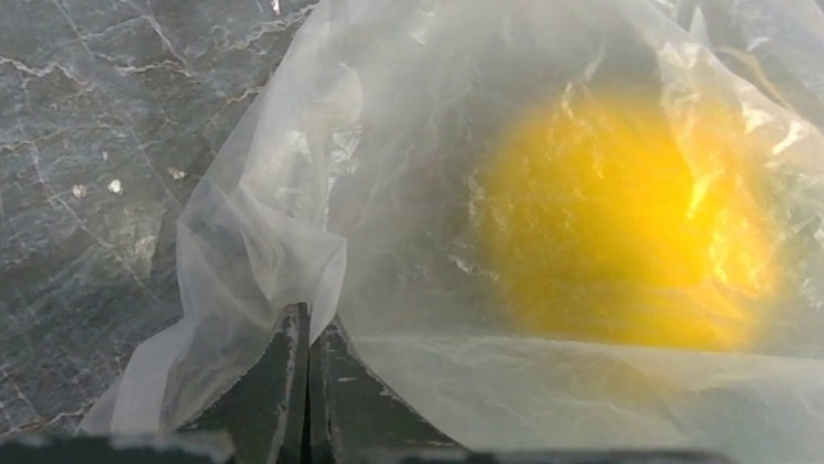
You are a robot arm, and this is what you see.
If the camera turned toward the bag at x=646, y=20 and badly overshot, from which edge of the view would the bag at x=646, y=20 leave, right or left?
Left
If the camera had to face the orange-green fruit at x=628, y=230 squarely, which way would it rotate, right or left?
Right
